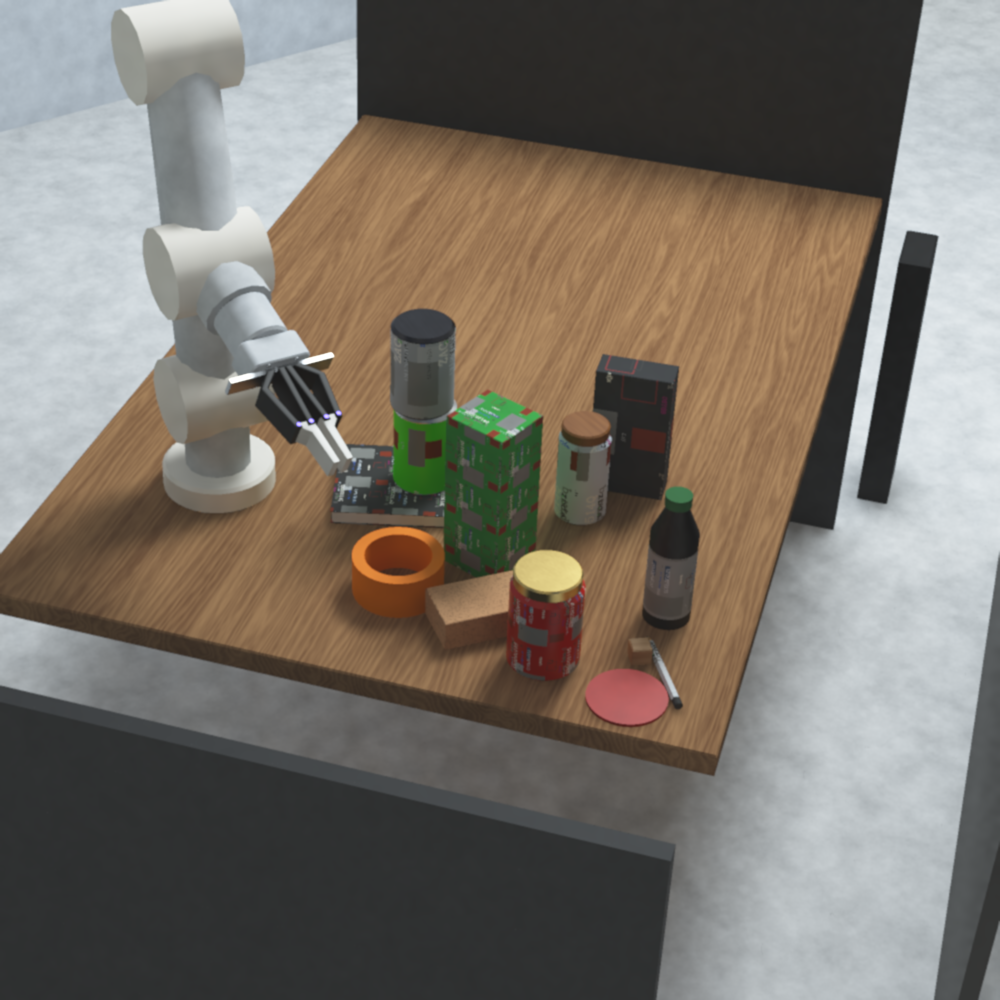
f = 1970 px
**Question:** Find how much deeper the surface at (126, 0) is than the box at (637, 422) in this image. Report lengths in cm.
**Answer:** 225

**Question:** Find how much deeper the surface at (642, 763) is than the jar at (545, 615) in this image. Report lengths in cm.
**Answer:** 88

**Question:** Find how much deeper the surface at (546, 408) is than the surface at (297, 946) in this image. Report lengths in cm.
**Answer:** 70

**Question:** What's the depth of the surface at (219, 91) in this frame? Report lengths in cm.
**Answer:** 209

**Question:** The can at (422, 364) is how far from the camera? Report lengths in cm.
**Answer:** 222

